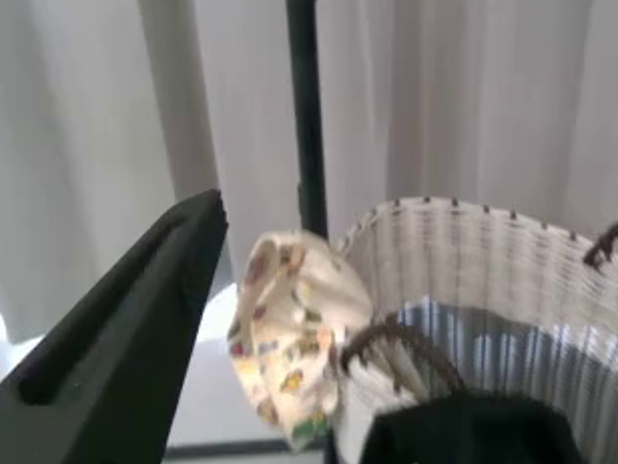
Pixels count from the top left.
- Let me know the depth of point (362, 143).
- approx. 1025mm
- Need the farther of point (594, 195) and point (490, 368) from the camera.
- point (594, 195)
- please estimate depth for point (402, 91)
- approx. 998mm
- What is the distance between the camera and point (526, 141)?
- approx. 1084mm
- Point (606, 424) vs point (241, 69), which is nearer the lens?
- point (606, 424)
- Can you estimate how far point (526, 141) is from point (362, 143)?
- approx. 298mm
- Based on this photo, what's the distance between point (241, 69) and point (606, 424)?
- approx. 698mm
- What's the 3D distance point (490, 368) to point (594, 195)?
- approx. 520mm
